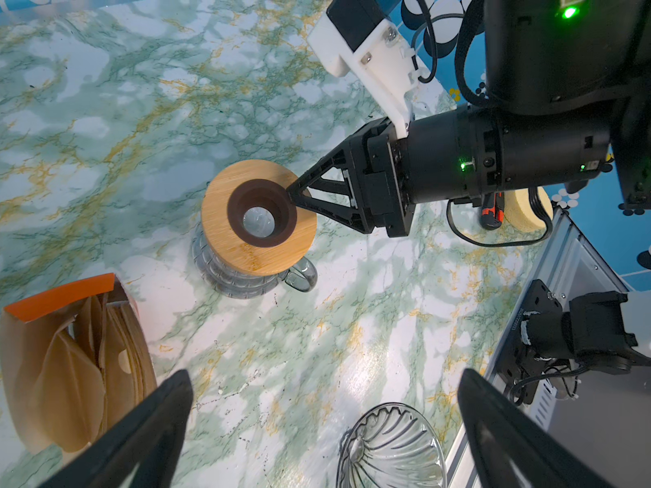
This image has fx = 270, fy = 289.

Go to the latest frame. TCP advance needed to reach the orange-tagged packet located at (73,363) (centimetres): 5.6
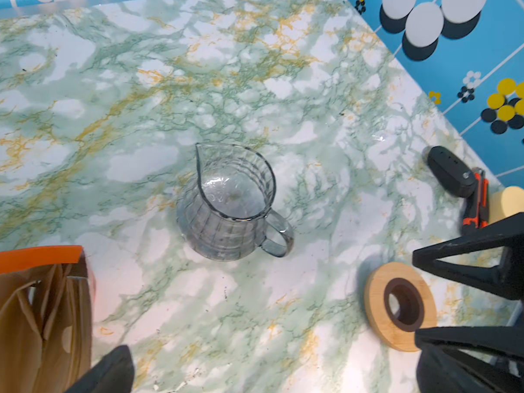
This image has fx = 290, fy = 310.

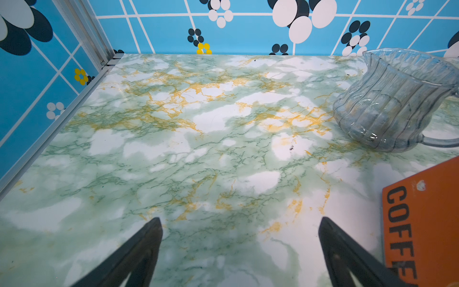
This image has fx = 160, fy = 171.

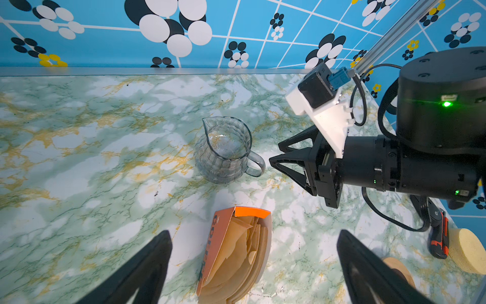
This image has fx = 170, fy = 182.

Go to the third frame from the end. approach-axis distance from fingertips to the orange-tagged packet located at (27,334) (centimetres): 7.0
